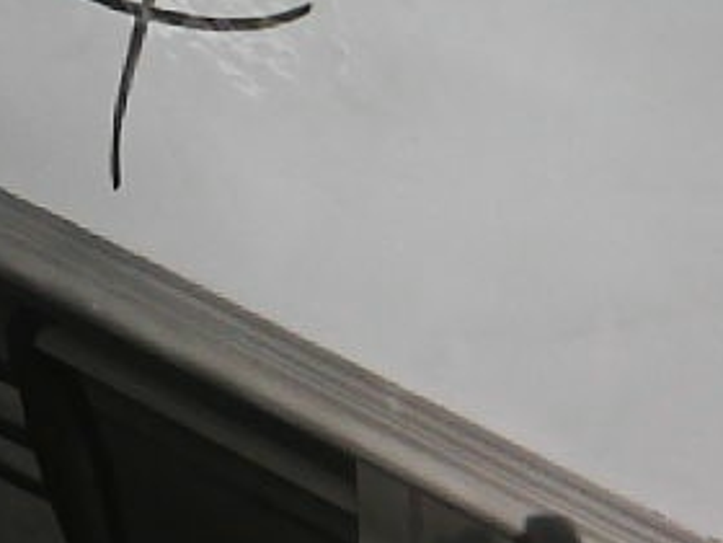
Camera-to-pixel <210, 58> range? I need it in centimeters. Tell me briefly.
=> From the viewpoint of this photo, pixel <210, 58> is 32.0 cm away.
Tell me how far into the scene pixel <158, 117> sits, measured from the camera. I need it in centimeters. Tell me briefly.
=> Pixel <158, 117> lies at roughly 32.8 cm from the camera.
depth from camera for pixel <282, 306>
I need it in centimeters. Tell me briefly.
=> The estimated depth of pixel <282, 306> from the camera is 31.6 cm.
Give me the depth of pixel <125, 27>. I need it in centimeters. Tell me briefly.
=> Pixel <125, 27> appears at a camera distance of 33.0 cm.
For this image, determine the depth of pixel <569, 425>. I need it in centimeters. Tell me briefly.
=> Looking through the camera, pixel <569, 425> is about 28.4 cm away.
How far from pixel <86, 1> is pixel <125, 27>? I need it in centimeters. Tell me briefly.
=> Going straight from pixel <125, 27> to pixel <86, 1> covers 1.3 cm.
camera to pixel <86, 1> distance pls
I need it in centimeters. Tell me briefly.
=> Relative to the camera, pixel <86, 1> sits at a depth of 33.5 cm.
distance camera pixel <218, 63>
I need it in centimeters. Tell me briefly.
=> Along the camera's viewing axis, pixel <218, 63> is 31.9 cm out.
